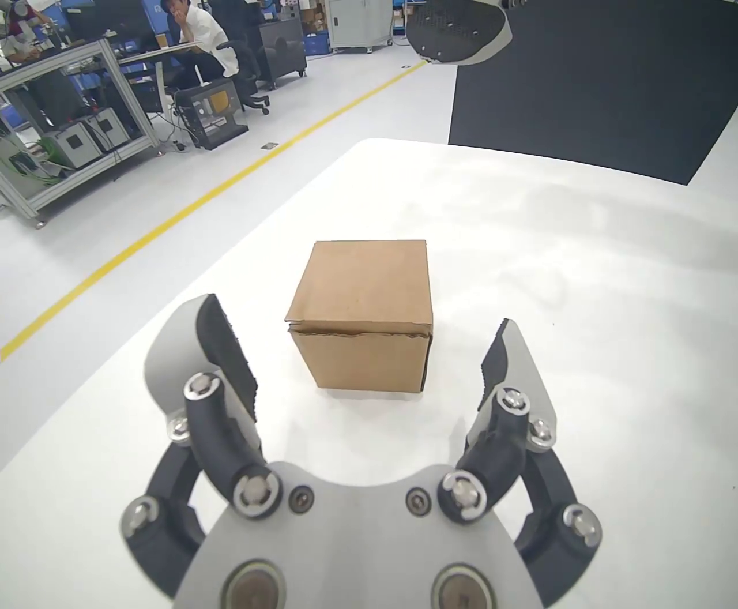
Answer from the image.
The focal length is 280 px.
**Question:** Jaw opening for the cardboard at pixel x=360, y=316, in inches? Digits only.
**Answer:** 3.1

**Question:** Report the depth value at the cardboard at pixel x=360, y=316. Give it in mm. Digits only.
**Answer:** 151

